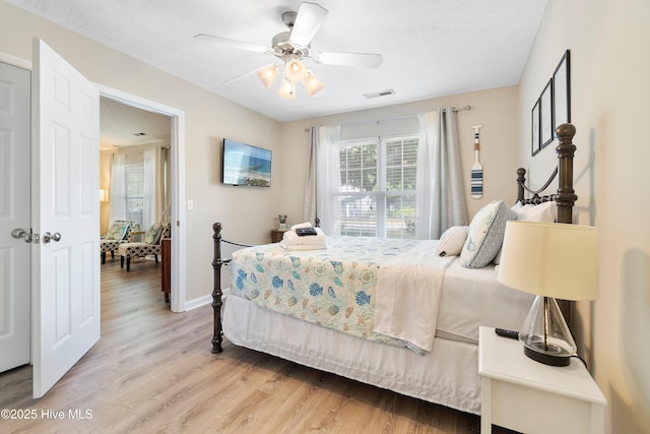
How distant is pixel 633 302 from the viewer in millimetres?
894

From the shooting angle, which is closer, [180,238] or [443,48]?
[443,48]

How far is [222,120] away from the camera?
3779 millimetres

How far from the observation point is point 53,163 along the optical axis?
1.90 metres

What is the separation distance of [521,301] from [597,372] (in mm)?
347

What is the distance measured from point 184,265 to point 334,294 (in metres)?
2.14

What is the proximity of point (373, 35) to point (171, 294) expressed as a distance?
10.7 ft

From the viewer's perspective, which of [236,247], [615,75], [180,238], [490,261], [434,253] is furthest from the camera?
[236,247]

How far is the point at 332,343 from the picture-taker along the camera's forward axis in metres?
1.92

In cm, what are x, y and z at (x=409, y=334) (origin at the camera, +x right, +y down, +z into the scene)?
(47, 65, 164)

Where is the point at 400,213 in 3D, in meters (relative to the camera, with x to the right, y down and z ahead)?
(1.05, -0.04, 4.08)

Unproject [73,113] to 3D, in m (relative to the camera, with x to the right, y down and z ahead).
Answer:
(-1.81, -0.75, 2.12)

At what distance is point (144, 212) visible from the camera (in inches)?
257

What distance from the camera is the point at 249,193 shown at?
4.26 m

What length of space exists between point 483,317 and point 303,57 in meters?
2.15

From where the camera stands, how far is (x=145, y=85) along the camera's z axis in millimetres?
2895

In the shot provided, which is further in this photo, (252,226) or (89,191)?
(252,226)

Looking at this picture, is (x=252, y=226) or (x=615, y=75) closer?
(x=615, y=75)

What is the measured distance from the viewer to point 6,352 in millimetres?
2039

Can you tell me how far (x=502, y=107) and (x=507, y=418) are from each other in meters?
3.49

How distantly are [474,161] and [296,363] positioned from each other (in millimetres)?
3035

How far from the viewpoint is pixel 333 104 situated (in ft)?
13.2

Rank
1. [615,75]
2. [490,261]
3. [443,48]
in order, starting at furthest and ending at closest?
1. [443,48]
2. [490,261]
3. [615,75]
